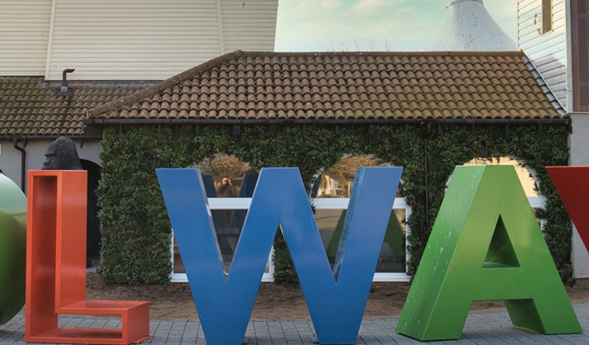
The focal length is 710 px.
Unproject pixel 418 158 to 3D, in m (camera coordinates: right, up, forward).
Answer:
(2.44, 0.27, 14.12)

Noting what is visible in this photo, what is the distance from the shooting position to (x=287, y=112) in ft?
45.5

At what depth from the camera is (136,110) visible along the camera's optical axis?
1379 centimetres

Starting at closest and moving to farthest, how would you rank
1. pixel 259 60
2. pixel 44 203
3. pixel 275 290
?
pixel 44 203 → pixel 275 290 → pixel 259 60

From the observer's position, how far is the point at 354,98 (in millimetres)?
14548

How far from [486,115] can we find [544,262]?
196 inches

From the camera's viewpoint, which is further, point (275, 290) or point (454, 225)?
point (275, 290)

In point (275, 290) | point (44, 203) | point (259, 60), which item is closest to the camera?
point (44, 203)

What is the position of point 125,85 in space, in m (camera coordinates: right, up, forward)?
(-4.97, 2.56, 20.73)

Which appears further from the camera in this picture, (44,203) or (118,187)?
(118,187)

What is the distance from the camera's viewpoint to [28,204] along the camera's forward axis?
900cm

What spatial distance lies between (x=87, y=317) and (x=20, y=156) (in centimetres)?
815

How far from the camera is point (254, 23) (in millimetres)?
22556

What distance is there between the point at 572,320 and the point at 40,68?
17.0 meters

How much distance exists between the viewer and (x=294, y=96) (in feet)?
47.7

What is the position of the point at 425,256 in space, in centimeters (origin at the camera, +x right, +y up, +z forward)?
(180, -115, 995)

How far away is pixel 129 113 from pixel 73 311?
562cm

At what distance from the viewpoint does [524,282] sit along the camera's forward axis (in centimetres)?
949

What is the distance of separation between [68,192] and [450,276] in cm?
507

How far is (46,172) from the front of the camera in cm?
909

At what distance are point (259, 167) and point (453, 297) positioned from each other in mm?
5723

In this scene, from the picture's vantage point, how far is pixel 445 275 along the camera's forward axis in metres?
9.24

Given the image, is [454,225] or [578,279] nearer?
[454,225]
